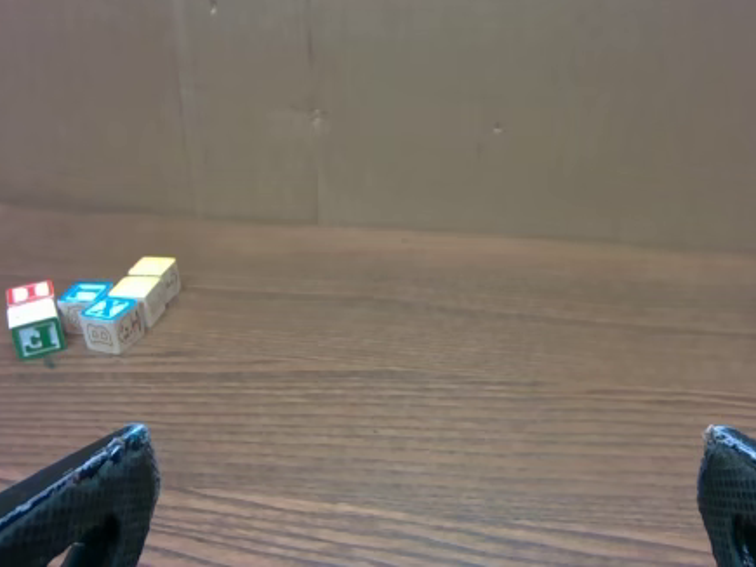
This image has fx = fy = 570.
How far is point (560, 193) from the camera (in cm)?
60.0
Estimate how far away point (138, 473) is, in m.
0.09
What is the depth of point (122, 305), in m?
0.42
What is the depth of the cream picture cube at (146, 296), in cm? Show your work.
Physical size ≈ 3.9 cm
Opposite edges: (125, 278), (164, 311)
Apparent size = sqrt((164 - 125)^2 + (311 - 278)^2) = 51 px
Distance from the camera = focal length * physical size / apparent size = 570 * 3.9 / 51 = 43.6 cm
